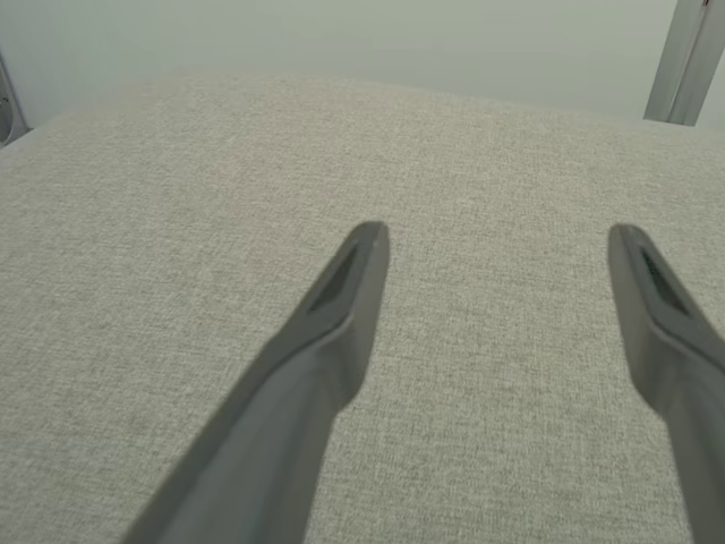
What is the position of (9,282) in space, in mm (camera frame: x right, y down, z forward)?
(-156, 3, 282)

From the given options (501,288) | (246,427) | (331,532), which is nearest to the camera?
(246,427)

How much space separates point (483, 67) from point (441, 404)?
61.1cm

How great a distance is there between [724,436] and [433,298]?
0.193 metres

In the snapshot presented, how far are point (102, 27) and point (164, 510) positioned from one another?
0.943 meters

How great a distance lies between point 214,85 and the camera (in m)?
0.458

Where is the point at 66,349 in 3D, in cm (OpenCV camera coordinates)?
(-11.6, 3.0, 24.9)

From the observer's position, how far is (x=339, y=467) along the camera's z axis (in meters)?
0.203

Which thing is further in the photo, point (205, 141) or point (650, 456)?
point (205, 141)

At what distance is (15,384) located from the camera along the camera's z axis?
239 millimetres

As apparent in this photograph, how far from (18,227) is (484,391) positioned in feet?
0.821

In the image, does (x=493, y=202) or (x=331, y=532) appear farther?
(x=493, y=202)

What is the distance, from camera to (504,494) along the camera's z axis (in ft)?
0.622

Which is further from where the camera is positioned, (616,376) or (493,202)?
(493,202)

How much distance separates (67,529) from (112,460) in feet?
0.076

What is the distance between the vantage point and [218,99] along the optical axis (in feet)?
1.417

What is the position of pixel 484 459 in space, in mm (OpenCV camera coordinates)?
(44, 67, 199)

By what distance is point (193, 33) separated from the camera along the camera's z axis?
2.668 ft

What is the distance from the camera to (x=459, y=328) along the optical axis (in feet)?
0.787

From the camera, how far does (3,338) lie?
25.7 centimetres

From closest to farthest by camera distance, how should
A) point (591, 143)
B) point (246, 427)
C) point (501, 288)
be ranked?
point (246, 427)
point (501, 288)
point (591, 143)

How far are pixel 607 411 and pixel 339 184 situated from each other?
0.631 feet

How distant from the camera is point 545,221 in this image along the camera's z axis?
0.950ft
